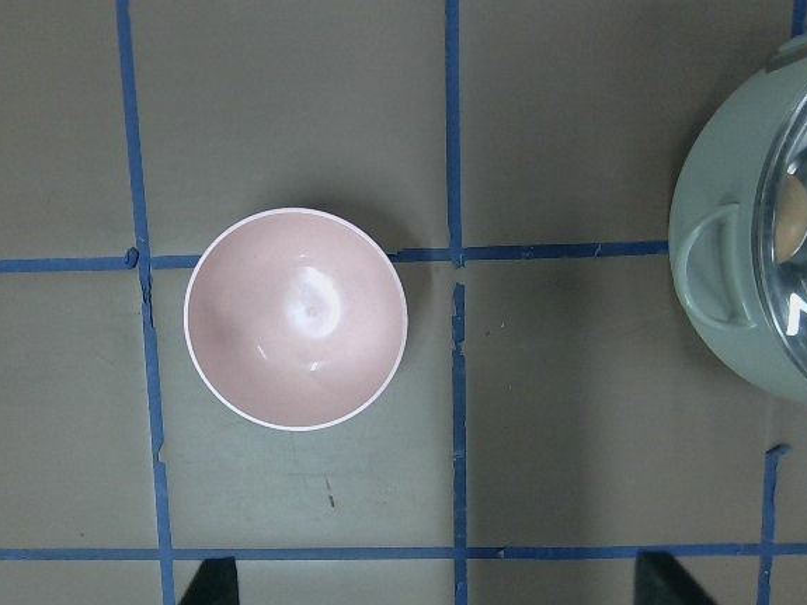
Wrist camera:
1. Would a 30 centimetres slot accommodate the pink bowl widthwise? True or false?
True.
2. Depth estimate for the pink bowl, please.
48.9 centimetres.
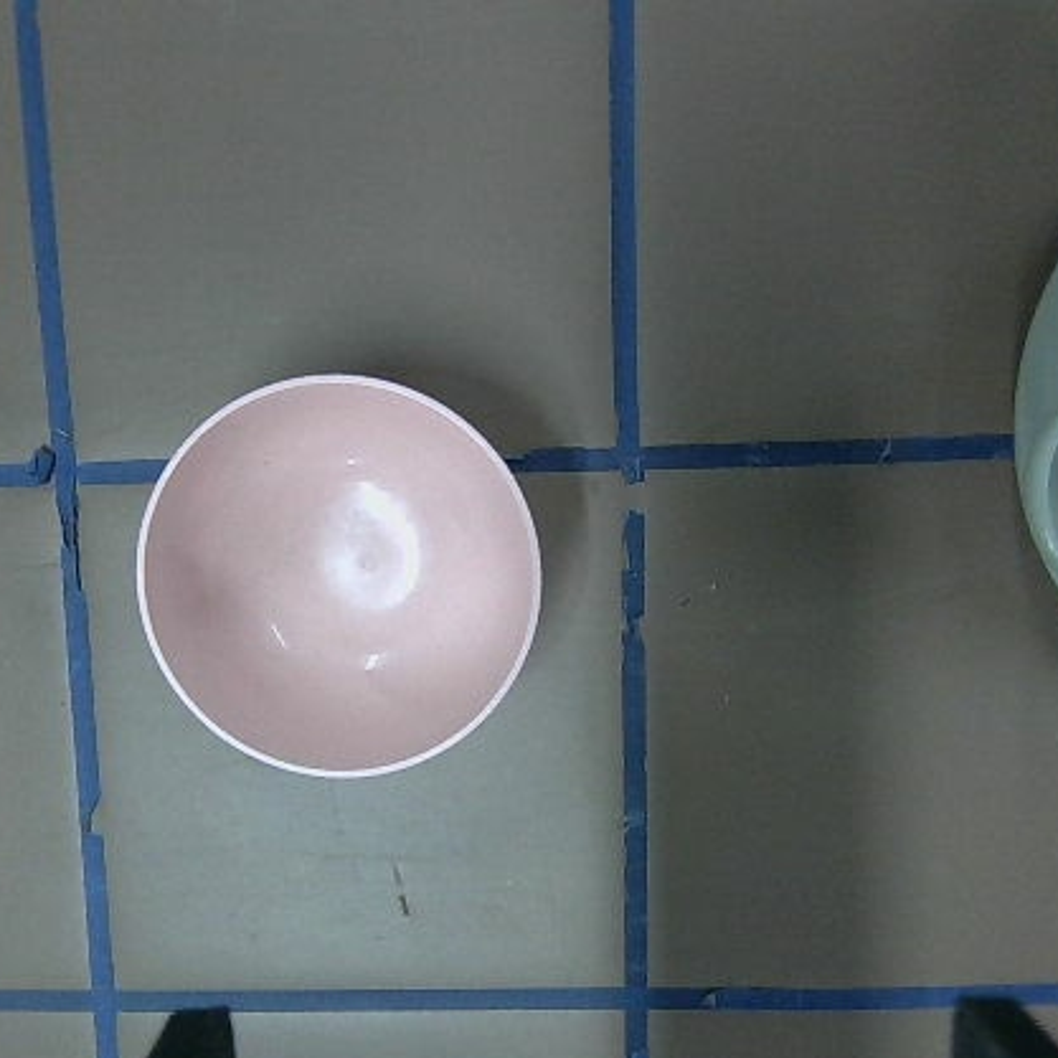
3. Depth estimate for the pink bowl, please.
48.7 centimetres.
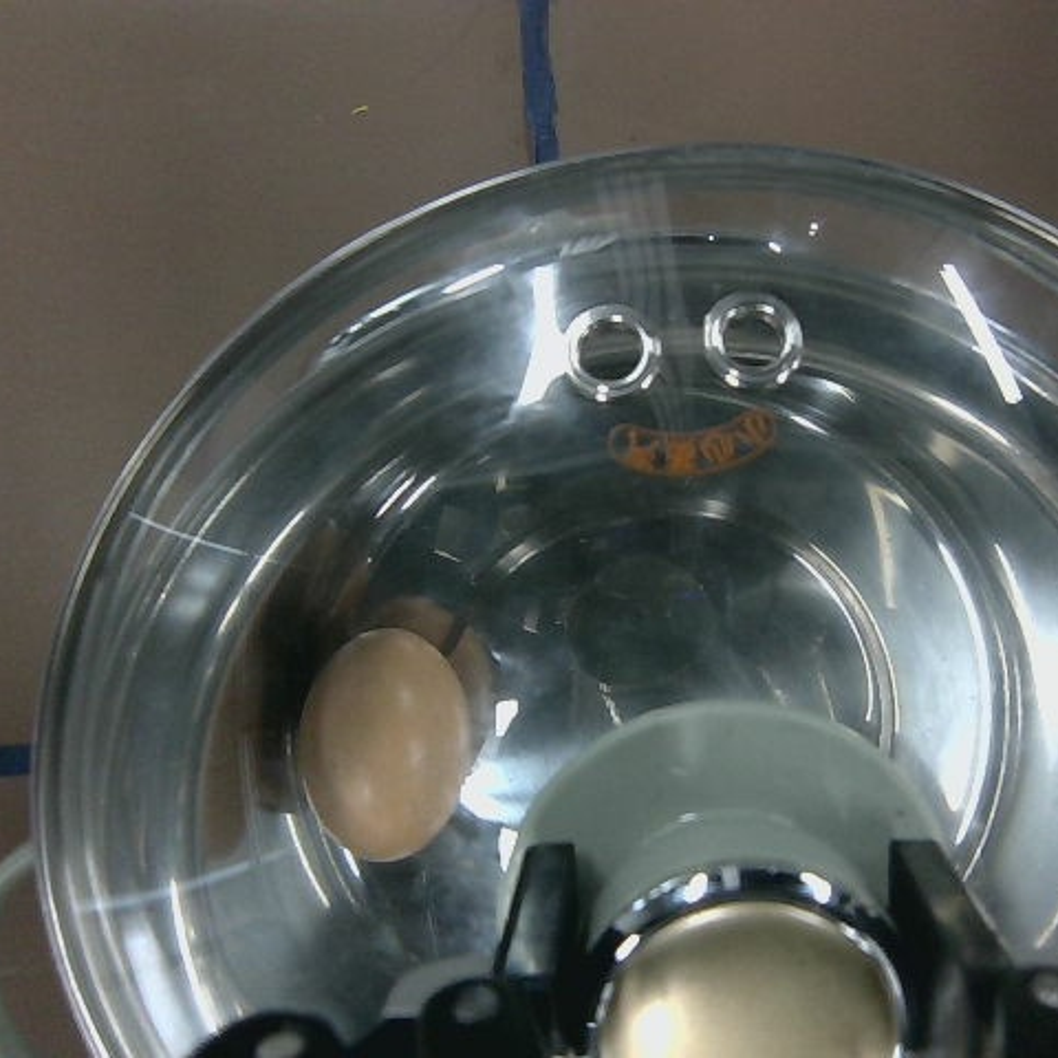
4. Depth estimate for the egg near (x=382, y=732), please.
25.3 centimetres.
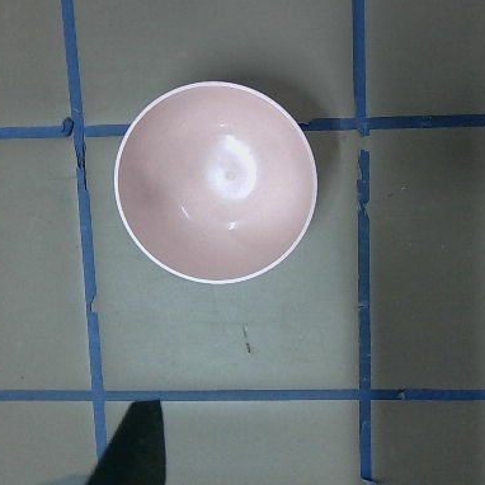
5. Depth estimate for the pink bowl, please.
48.7 centimetres.
